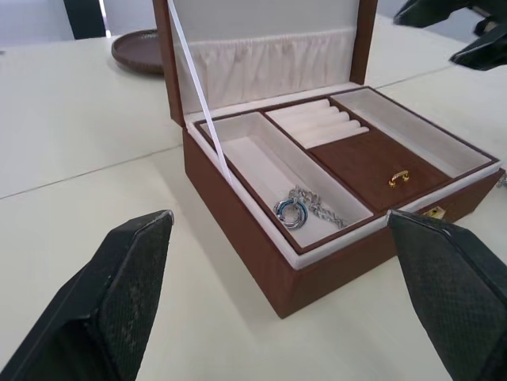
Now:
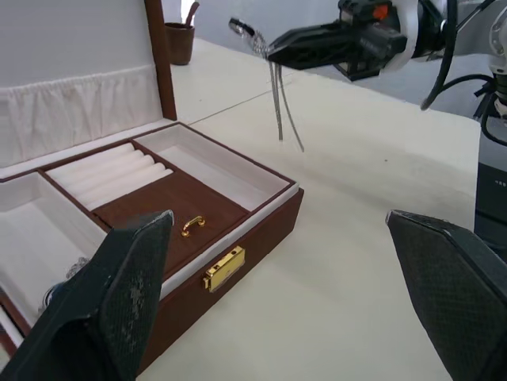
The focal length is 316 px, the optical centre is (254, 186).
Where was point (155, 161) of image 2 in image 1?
[351, 118]
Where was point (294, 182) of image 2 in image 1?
[496, 160]
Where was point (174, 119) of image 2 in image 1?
[361, 83]
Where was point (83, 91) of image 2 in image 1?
[297, 47]
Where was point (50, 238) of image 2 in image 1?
[267, 167]
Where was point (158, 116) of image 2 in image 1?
[345, 79]
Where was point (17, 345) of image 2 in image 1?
[273, 234]
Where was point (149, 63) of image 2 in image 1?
[352, 26]
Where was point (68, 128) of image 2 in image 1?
[278, 79]
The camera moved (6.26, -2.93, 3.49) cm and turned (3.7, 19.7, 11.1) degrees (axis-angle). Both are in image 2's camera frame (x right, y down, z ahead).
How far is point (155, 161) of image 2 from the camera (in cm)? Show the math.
Match in image 1: (351, 118)
Lens distortion: small
Corrected for the turn = (351, 118) rotated by (-3.7, -19.7, -11.1) degrees = (227, 135)
Parallax in x = 227 - 155 = 72 px
Pixels from centre = 227 - 254 = -27 px
Depth = (focal length * move right - pixels from centre * move ahead) / parallax = (316 * 6.26 - (-27) * 3.49) / 72 = (1978.16 - (-94.23)) / 72 = 2072.39 / 72 = 28.8 cm
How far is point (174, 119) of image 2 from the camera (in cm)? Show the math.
Match in image 1: (361, 83)
Lens distortion: small
Corrected for the turn = (361, 83) rotated by (-3.7, -19.7, -11.1) degrees = (230, 102)
Parallax in x = 230 - 174 = 56 px
Pixels from centre = 230 - 254 = -24 px
Depth = (focal length * move right - pixels from centre * move ahead) / parallax = (316 * 6.26 - (-24) * 3.49) / 56 = (1978.16 - (-83.76)) / 56 = 2061.92 / 56 = 36.8 cm
